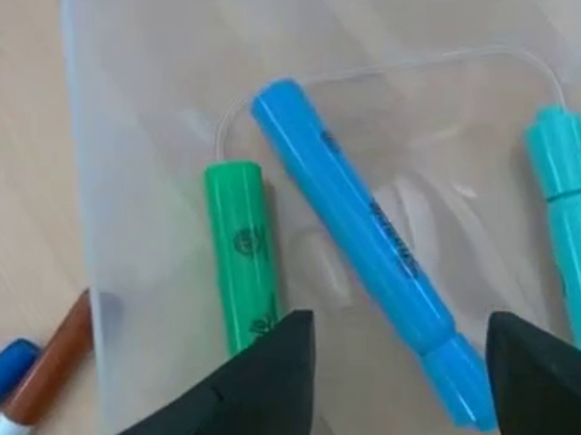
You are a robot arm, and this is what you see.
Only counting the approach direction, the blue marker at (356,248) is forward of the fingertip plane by 2.2 inches.
